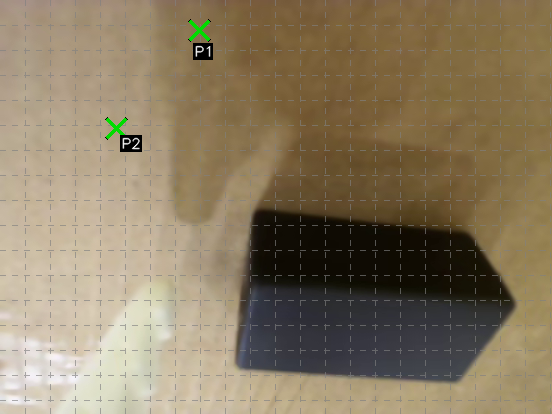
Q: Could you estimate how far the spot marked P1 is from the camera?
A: 8.7 centimetres.
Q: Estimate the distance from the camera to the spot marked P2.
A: 9.5 centimetres.
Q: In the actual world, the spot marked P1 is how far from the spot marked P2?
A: 1.8 centimetres.
